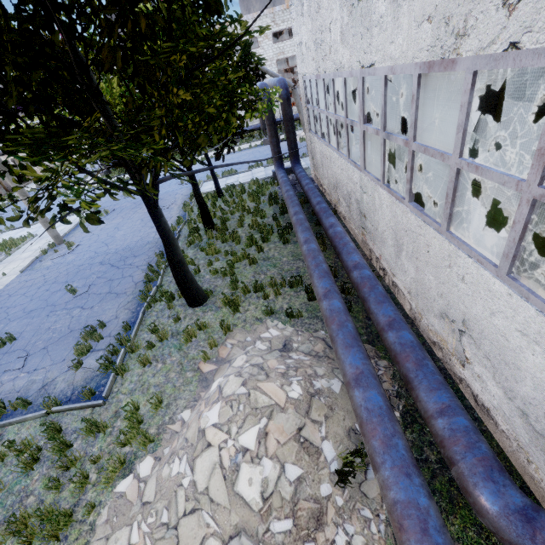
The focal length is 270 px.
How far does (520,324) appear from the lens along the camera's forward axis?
3451 millimetres

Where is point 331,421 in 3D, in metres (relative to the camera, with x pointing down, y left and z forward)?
(2.62, -1.04, 4.78)

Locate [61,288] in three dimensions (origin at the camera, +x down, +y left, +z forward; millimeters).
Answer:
(705, 9438, 12203)

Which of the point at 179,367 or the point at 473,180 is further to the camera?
the point at 179,367

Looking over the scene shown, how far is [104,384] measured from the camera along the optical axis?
721 centimetres

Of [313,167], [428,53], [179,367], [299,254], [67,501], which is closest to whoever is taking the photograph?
[428,53]

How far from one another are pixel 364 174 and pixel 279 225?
16.5 feet

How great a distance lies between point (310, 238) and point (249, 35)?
17.0 ft

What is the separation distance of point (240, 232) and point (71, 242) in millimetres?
10908

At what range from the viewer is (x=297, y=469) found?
4219 mm

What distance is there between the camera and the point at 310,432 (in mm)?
4555

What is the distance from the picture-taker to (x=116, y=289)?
1109 centimetres

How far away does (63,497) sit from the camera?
205 inches

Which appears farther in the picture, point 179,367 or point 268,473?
point 179,367

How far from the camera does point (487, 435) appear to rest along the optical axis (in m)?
4.55

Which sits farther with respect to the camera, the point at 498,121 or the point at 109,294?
the point at 498,121

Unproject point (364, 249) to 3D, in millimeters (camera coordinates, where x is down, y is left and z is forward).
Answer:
(-784, -3181, 9469)

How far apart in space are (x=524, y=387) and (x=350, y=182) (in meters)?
7.32

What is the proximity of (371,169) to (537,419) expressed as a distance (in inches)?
572

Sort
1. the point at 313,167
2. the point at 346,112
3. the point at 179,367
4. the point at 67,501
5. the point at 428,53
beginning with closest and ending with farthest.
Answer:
the point at 428,53
the point at 67,501
the point at 179,367
the point at 346,112
the point at 313,167

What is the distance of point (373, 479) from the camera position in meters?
4.40

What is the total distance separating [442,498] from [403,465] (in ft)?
4.70

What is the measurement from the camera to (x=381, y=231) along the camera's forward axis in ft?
24.4
